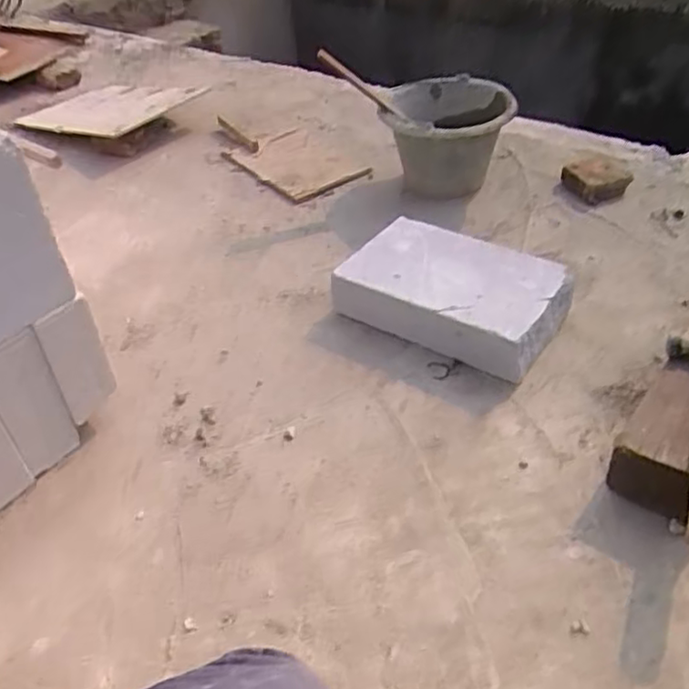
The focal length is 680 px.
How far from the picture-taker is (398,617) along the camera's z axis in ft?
2.286

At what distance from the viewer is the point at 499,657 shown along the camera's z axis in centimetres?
65.7

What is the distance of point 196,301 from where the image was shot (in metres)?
1.115

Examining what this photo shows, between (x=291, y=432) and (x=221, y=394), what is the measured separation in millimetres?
132

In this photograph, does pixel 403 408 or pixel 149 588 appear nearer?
pixel 149 588

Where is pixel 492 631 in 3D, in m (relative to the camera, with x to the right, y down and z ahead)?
(0.148, 0.286, 0.678)

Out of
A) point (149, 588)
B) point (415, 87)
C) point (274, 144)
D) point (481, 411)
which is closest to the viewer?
point (149, 588)

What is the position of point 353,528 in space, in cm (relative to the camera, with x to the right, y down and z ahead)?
(1.0, 20.9, 77.6)

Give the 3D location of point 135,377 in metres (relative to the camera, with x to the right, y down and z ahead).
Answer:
(-0.306, 0.049, 0.997)

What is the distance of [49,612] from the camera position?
2.314 feet

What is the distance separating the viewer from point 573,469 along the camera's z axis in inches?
32.06

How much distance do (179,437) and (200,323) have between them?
9.41 inches

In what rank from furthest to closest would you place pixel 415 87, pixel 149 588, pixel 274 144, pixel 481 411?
pixel 274 144, pixel 415 87, pixel 481 411, pixel 149 588

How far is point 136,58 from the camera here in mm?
1906

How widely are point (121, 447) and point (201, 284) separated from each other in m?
0.352

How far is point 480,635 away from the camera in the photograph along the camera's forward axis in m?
0.676

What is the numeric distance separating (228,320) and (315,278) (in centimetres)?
16.1

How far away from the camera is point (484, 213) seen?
124.5cm

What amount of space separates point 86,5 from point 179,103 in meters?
1.160

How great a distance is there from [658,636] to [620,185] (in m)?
0.845

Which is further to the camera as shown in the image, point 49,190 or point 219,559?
point 49,190

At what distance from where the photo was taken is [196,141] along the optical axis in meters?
1.508

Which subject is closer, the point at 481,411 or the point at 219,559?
the point at 219,559
